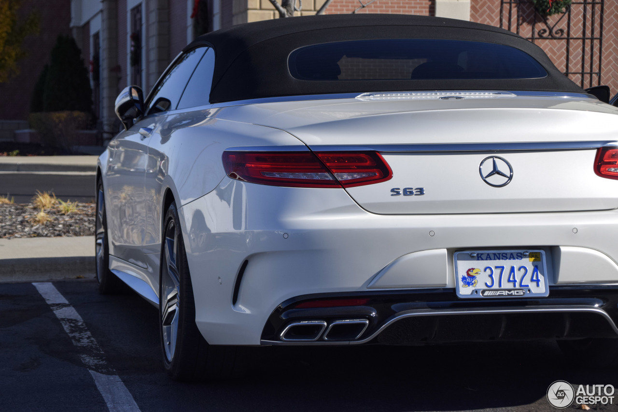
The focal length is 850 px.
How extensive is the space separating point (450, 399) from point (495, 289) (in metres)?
0.68

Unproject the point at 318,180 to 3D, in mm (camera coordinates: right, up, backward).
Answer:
(35, 90, -3027)

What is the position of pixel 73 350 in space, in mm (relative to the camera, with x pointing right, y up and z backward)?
(-1235, -757, -4441)

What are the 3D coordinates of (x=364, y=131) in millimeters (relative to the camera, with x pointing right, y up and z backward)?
(200, 271, -3066)

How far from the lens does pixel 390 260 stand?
300 cm

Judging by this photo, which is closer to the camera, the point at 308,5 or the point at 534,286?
the point at 534,286

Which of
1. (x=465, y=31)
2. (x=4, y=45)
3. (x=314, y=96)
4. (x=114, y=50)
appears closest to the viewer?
(x=314, y=96)

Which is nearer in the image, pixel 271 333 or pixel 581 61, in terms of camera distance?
pixel 271 333

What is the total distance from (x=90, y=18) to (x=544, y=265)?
1363 inches

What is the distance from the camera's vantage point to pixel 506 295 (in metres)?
3.08

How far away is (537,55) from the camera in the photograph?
4328 millimetres

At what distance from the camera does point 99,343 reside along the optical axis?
462 cm

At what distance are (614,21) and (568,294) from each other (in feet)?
51.9

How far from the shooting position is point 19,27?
1041 inches

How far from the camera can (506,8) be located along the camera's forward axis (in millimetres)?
17109

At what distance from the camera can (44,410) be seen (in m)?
3.42

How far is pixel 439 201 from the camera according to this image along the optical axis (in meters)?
3.04

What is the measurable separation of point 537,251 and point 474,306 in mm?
306

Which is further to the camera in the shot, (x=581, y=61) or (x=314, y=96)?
(x=581, y=61)

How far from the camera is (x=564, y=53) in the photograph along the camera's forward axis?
17.2m

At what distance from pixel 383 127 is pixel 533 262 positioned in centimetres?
73

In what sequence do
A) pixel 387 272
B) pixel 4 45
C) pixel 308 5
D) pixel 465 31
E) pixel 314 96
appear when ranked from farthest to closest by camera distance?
pixel 4 45
pixel 308 5
pixel 465 31
pixel 314 96
pixel 387 272

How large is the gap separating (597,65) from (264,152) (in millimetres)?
15784
